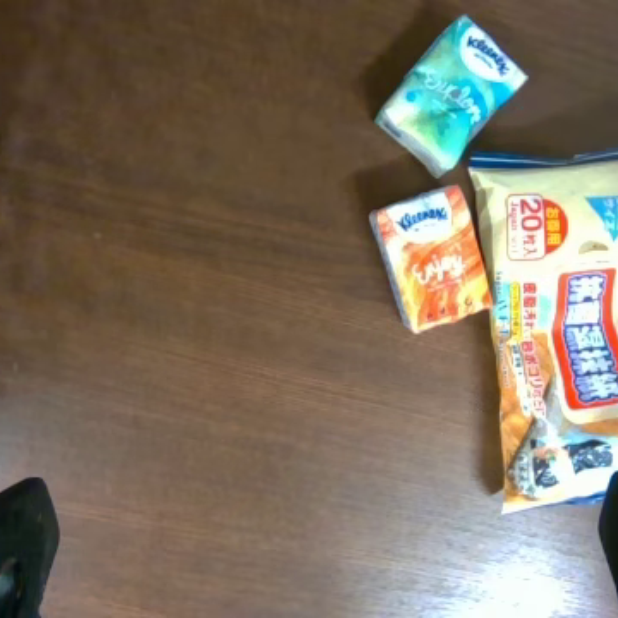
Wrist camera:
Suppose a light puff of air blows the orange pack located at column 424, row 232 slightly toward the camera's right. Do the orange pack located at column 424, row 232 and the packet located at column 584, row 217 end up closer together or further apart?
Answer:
Closer together
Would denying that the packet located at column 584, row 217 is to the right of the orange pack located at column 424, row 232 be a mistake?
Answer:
Yes
